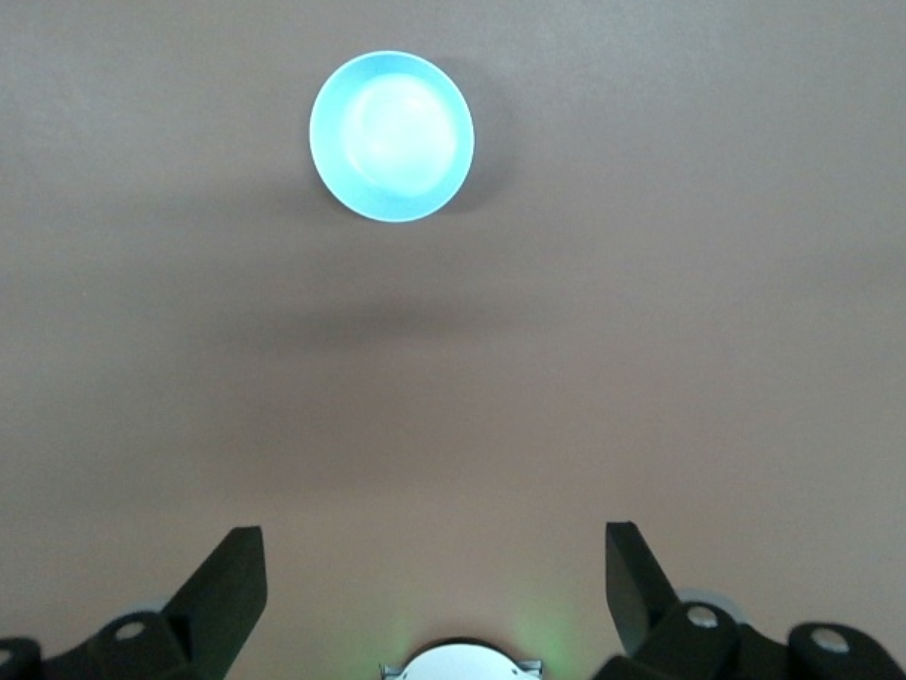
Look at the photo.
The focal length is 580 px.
How big is the gap between the gripper tips and the light blue bowl seen at (391, 126)? Roughly is fine. Write numbers in words.
thirty-six centimetres

